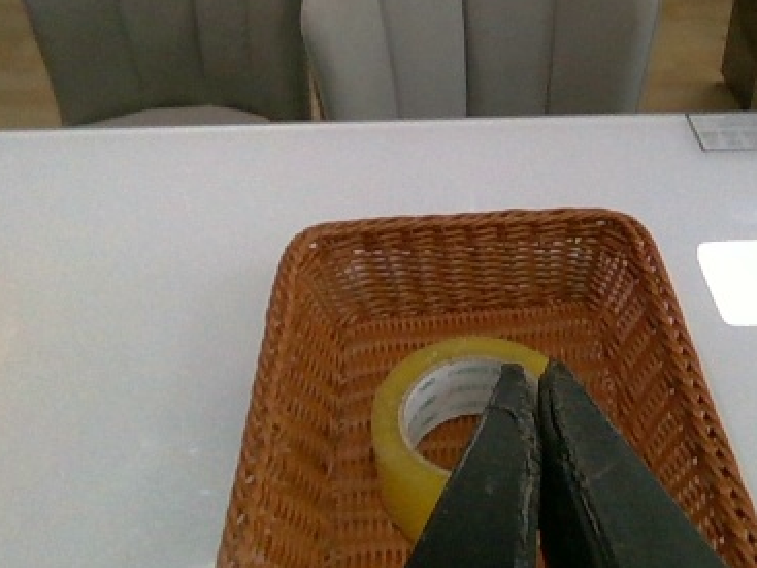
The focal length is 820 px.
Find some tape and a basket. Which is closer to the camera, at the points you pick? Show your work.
Tape: pixel (442, 383), depth ≈ 46.4 cm
Basket: pixel (572, 284), depth ≈ 57.1 cm
Compare the depths: 46.4 < 57.1
Closer: tape
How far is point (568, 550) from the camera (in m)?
0.080
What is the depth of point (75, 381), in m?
0.542
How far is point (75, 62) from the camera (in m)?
1.351
